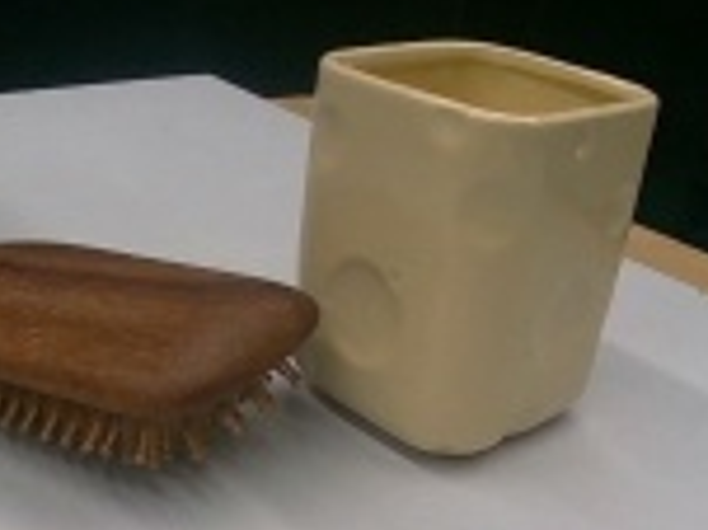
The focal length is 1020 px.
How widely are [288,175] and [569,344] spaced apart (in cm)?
25.8

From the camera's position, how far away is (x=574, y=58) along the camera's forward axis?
63.84 inches

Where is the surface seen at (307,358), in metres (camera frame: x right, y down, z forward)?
(-0.016, 0.031, 0.337)

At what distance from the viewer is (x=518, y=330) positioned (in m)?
0.300

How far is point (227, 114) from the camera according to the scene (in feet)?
2.075

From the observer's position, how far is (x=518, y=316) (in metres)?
0.297

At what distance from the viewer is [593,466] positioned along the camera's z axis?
1.062ft

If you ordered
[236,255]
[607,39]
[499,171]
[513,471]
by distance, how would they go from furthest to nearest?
[607,39]
[236,255]
[513,471]
[499,171]

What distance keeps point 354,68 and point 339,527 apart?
0.138 meters

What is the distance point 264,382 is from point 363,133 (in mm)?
77

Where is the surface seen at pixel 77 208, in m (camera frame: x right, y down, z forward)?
(-0.129, -0.026, 0.472)

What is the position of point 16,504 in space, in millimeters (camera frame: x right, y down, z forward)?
(-93, 66, 271)

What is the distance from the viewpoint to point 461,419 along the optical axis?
30.3 centimetres

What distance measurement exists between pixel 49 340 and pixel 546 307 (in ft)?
0.467

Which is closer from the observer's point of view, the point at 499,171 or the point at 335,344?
the point at 499,171

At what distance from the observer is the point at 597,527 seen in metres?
0.294

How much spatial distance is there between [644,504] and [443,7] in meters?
1.410

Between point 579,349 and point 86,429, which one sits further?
point 579,349

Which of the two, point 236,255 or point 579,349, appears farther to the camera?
point 236,255

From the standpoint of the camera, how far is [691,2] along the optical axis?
1547mm

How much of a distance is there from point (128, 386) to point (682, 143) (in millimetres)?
1507

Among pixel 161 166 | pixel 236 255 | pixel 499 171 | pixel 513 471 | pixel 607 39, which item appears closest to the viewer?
pixel 499 171

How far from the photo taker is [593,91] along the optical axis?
327mm
